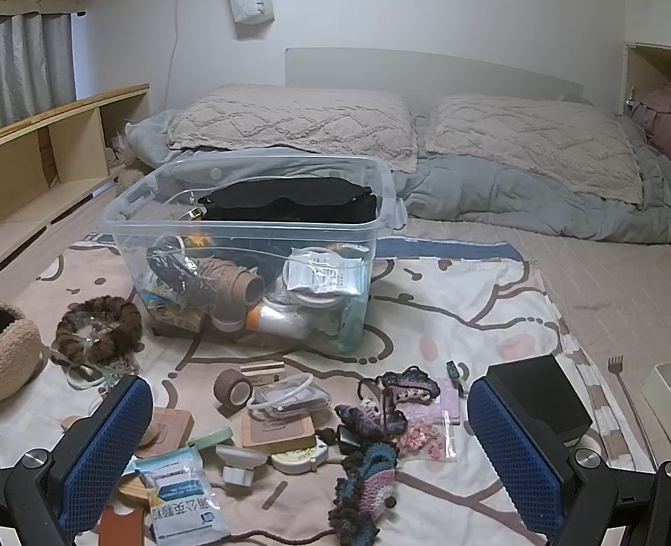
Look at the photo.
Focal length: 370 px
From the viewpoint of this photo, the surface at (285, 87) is 42.5 inches away.
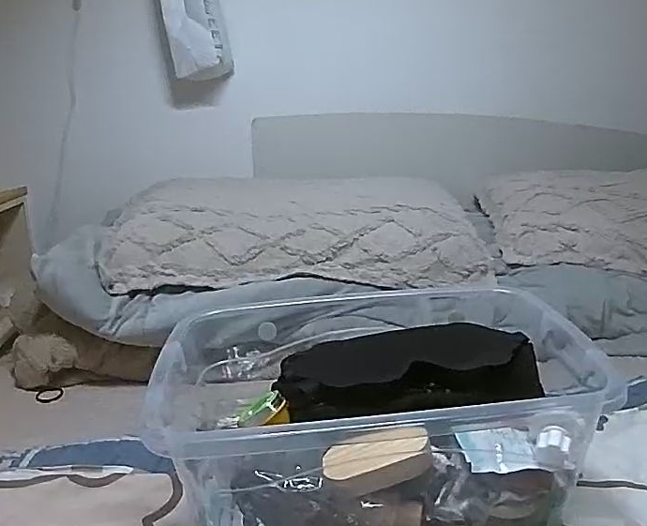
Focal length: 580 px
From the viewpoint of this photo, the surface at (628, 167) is 55.9 inches away.
